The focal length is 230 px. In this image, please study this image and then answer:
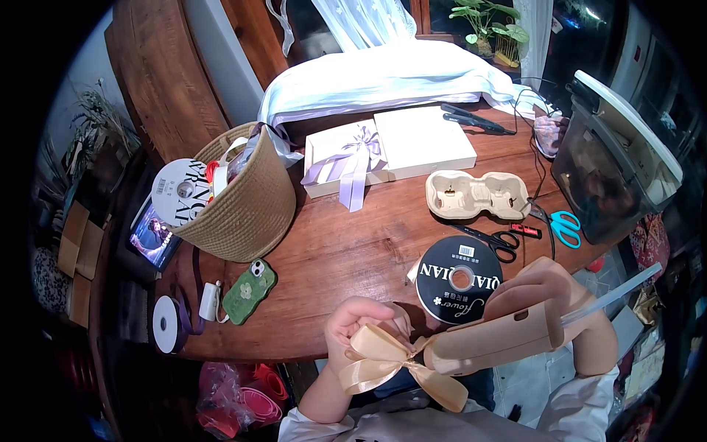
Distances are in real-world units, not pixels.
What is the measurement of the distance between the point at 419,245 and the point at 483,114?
481 mm

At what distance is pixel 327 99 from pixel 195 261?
1.773ft

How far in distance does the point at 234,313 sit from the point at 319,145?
1.523ft

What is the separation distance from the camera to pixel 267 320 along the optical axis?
0.39 m

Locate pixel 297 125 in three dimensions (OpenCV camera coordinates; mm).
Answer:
(-201, -282, 524)

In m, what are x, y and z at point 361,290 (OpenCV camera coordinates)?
(-0.023, 0.103, 0.398)

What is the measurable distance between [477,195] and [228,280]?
0.57 m

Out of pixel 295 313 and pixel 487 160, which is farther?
pixel 487 160

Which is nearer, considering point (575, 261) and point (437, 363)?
point (437, 363)

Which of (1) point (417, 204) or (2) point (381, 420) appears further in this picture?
(1) point (417, 204)

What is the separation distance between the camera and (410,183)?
47.5cm

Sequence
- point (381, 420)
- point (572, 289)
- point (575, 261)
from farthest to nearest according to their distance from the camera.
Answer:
point (575, 261) → point (381, 420) → point (572, 289)

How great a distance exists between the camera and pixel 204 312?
387 millimetres

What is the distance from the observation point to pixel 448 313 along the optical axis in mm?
334

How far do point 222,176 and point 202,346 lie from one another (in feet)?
1.36

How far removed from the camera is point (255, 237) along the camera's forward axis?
0.40m

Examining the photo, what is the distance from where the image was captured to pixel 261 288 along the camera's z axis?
41.1 cm

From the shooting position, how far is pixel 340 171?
52.0 cm

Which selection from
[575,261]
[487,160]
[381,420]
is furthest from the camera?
[487,160]

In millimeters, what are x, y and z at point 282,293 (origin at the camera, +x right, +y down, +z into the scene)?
(-182, 121, 413)

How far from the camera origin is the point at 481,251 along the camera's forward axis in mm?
366

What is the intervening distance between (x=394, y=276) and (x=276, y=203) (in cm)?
26.6

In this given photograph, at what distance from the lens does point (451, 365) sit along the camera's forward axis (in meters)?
0.12
